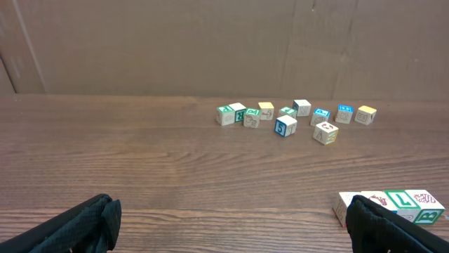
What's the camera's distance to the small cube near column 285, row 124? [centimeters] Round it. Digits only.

45

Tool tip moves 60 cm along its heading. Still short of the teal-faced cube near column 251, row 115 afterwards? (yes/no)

no

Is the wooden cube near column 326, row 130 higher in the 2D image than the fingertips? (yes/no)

yes

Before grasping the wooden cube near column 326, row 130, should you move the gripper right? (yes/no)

yes

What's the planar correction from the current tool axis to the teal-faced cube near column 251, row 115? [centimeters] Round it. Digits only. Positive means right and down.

[5, 11]

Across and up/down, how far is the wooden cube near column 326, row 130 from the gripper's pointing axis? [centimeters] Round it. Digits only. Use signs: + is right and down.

[19, 12]

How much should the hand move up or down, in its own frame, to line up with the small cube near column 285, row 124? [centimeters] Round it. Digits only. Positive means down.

12

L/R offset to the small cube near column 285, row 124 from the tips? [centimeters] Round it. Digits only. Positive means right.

12

